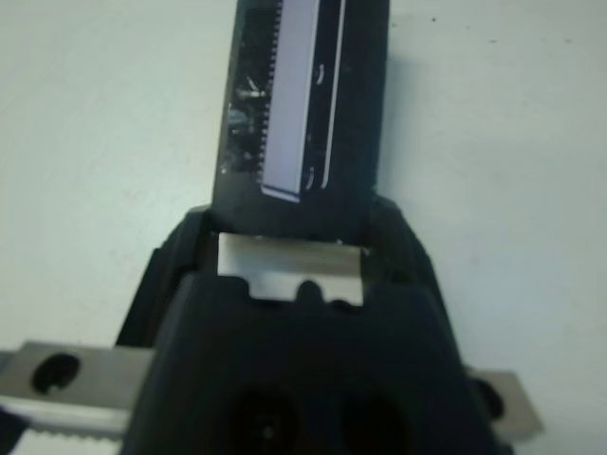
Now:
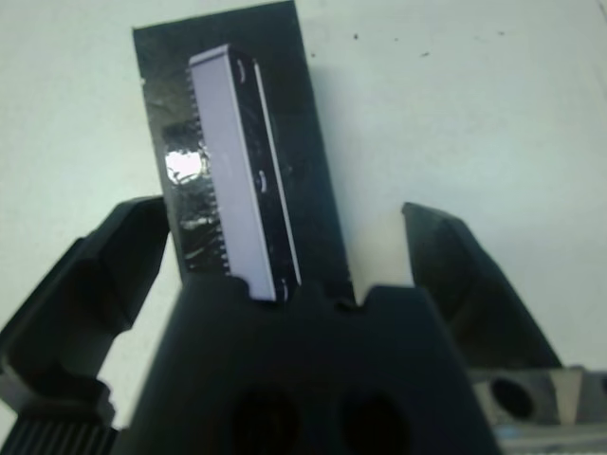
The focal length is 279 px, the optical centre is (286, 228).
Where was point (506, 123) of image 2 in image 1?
[567, 108]
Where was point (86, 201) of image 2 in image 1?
[177, 87]
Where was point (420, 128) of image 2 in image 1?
[480, 93]
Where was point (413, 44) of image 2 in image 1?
[487, 33]
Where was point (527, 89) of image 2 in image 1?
[591, 88]
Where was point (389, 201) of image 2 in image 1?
[433, 143]
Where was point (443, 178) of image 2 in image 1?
[493, 137]
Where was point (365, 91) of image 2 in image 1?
[435, 56]
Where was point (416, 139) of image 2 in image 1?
[474, 100]
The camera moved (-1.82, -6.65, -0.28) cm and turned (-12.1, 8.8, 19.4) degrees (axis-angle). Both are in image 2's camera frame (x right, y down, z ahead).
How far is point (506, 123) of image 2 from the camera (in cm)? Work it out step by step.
Match in image 1: (567, 108)
Lens distortion: too large to triangulate
Depth ~ 11.8 cm
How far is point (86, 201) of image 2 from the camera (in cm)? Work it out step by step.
Match in image 1: (177, 87)
Lens distortion: small
Without the rotation = (177, 87) rotated by (12.1, -8.8, -19.4) degrees = (41, 51)
Shift in y = 51 - 201 = -150 px
Pixels from centre = 51 - 228 = -177 px
Depth = (focal length * move down - pixels from centre * move ahead) / shift = (279 * (-6.65) - (-177) * (-0.28)) / (-150) = (-1855.35 - 49.56) / (-150) = -1904.91 / (-150) = 12.7 cm
